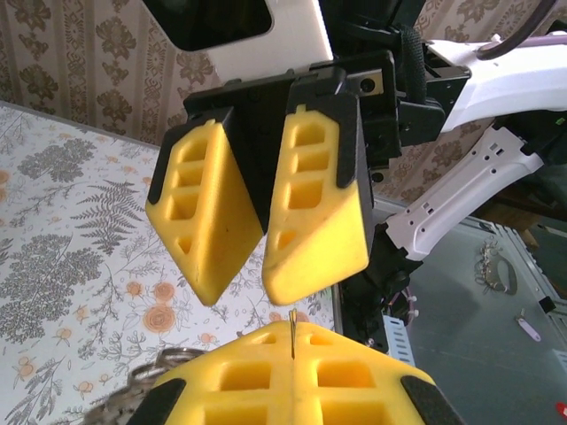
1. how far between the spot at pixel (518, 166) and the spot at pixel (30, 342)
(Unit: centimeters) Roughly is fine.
Around 59cm.
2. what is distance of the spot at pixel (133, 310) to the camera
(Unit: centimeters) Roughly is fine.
Roughly 45cm from the viewpoint.
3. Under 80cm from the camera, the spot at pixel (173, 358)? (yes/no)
Yes.
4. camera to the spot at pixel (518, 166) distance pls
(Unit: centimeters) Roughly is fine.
Somewhere near 39cm.
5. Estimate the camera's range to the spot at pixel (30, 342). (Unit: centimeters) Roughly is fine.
38cm, roughly.
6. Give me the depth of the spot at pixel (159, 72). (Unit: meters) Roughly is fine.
0.65m, roughly.
